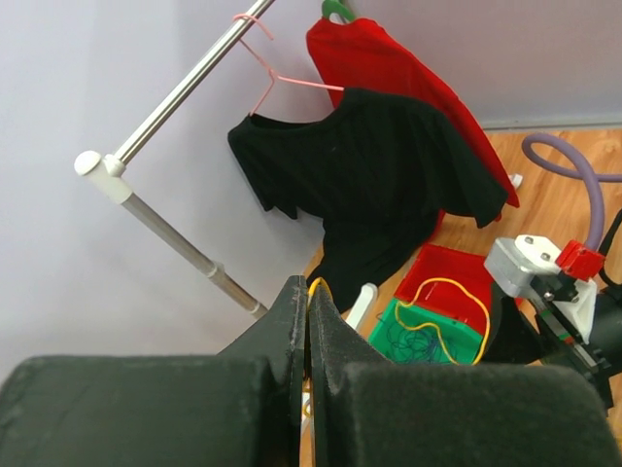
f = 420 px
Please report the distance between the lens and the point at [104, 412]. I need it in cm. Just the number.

3.2

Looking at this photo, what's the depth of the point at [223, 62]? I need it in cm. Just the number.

78.9

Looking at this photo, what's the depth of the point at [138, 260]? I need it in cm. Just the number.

73.1

